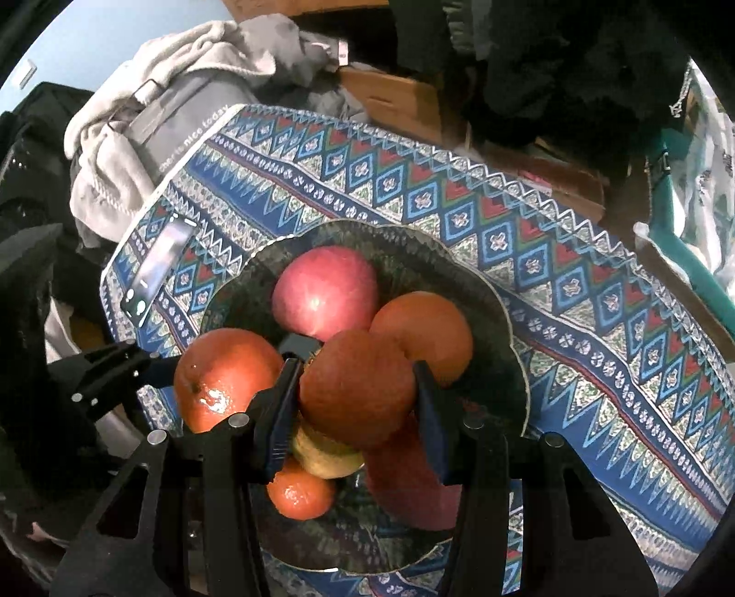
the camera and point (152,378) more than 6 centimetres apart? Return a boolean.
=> True
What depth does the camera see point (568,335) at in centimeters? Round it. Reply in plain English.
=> I'd say 15 centimetres.
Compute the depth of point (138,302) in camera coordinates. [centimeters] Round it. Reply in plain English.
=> Its depth is about 29 centimetres.
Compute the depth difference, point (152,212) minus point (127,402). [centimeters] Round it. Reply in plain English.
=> Estimated 22 centimetres.
